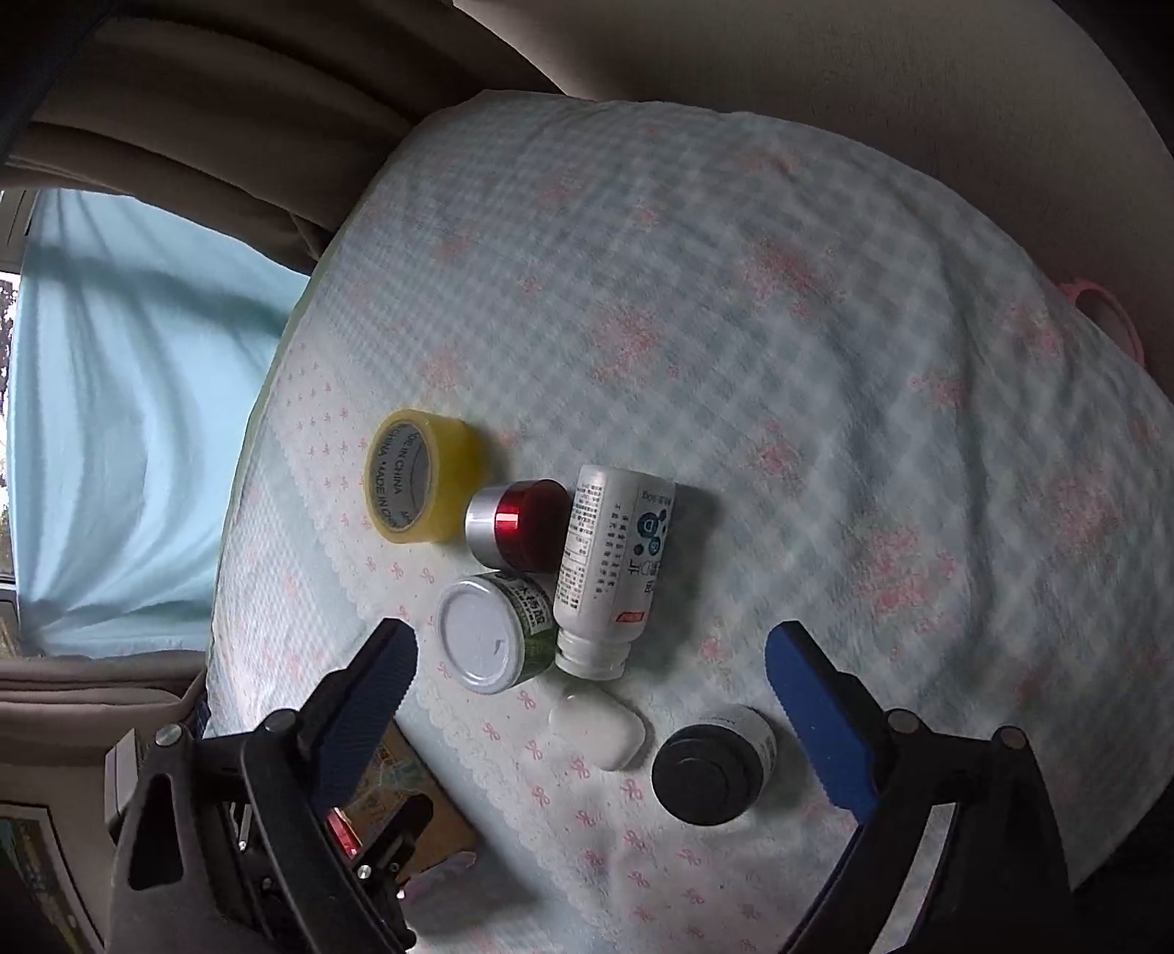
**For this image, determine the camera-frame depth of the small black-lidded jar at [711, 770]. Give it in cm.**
Around 16.3 centimetres.

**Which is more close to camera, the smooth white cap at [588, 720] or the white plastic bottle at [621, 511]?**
The white plastic bottle.

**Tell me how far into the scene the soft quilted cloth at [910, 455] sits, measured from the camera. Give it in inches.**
Around 6.5 inches.

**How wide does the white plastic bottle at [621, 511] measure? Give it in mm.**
Around 45 millimetres.

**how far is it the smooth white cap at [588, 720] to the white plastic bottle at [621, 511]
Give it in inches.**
Around 4.9 inches.

